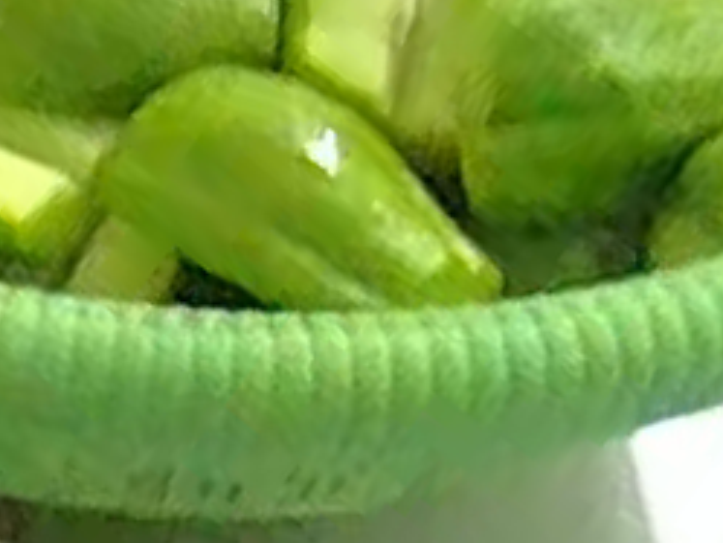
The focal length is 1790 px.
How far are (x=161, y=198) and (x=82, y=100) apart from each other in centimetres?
3.7

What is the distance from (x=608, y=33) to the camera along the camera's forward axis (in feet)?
1.252

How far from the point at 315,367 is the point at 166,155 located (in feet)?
0.289

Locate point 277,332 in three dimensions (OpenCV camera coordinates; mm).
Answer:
(-14, 10, 290)

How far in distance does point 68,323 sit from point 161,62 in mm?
112

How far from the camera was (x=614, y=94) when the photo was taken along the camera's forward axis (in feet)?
1.223

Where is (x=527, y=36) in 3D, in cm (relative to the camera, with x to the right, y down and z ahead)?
(3.3, -4.8, 37.1)

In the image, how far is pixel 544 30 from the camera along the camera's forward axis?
1.220 ft

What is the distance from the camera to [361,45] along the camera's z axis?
1.304 ft

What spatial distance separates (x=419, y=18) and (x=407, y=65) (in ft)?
0.044

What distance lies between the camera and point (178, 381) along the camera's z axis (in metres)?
0.286

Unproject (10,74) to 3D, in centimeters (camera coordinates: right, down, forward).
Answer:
(-7.7, -4.3, 38.5)

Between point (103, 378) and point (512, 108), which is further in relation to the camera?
point (512, 108)

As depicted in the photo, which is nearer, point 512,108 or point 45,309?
point 45,309

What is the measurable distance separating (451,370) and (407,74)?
0.125m

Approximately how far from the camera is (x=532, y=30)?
37.2cm

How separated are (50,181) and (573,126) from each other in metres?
0.110

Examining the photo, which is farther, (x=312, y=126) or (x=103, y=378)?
(x=312, y=126)

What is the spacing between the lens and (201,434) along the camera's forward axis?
0.962 ft

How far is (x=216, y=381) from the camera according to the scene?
0.288 metres

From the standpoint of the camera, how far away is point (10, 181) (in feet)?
1.232
